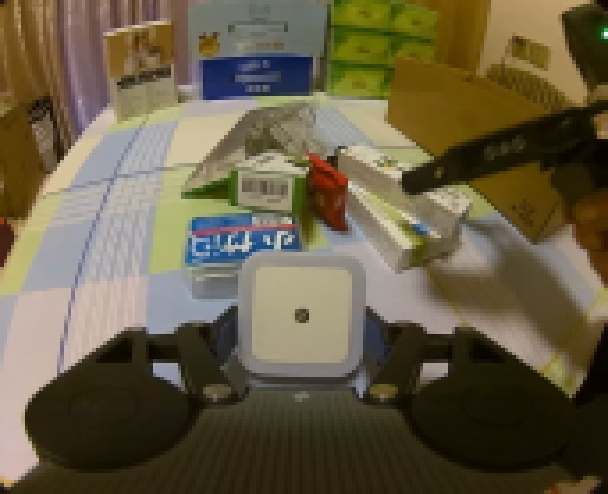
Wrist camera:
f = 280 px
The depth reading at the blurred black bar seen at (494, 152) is 4.4 in.
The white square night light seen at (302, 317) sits 5.1 in from the camera.
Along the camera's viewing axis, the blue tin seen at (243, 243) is 7.1 in out.
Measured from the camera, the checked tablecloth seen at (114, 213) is 9.8 in away.
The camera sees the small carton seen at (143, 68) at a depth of 15.3 in.
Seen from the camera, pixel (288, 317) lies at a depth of 5.0 in.
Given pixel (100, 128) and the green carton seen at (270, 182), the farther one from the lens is pixel (100, 128).
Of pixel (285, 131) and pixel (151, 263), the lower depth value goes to pixel (151, 263).
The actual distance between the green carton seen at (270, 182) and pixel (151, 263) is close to 4.5 in.
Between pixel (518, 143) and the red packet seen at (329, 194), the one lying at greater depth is the red packet seen at (329, 194).
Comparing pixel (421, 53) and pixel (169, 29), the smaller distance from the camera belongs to pixel (169, 29).
